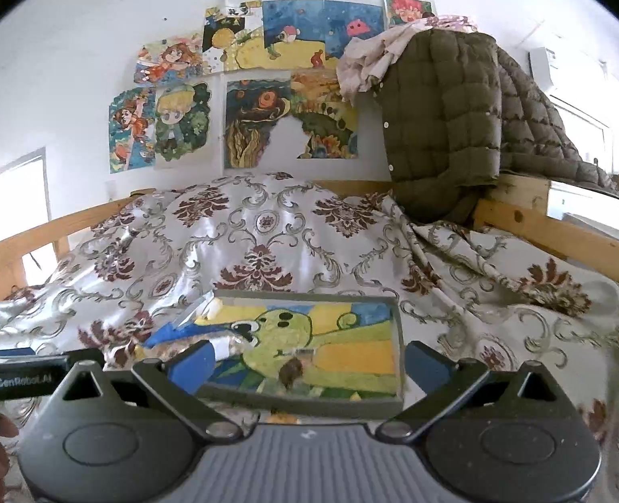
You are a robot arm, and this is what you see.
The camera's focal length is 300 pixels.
### Camera-to-point at 435,119 range?
A: 70.6 cm
B: 152.0 cm
C: 32.8 cm
D: 327.5 cm
A

### what is distance of the point at 341,166 to the camera
A: 116.2 cm
B: 178.2 cm
A

### The point at 435,119 to the point at 341,166, how far?
A: 76.3 cm
B: 50.5 cm
B

### Determine the distance from the point at 281,311 to the point at 544,224.
A: 32.6 cm
B: 53.1 cm
C: 20.0 cm
D: 86.4 cm
B

### distance the point at 153,159 and the point at 128,194
A: 39.2 cm
B: 19.4 cm
B

